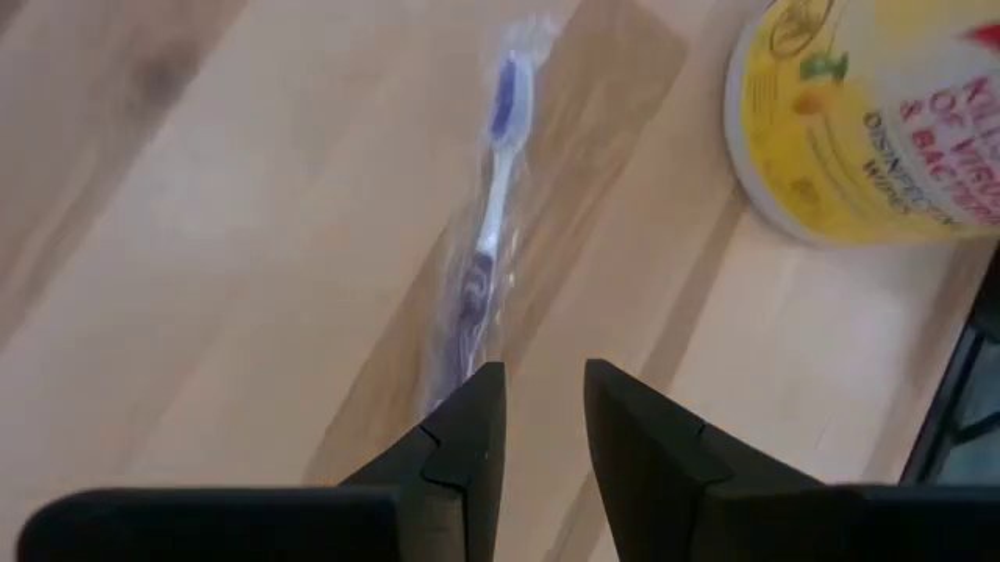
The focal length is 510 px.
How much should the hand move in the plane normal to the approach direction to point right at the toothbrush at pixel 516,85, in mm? 6 mm left, 61 mm up
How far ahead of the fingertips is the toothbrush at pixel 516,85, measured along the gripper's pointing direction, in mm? About 92 mm
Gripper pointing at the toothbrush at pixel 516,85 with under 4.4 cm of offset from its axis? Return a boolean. False
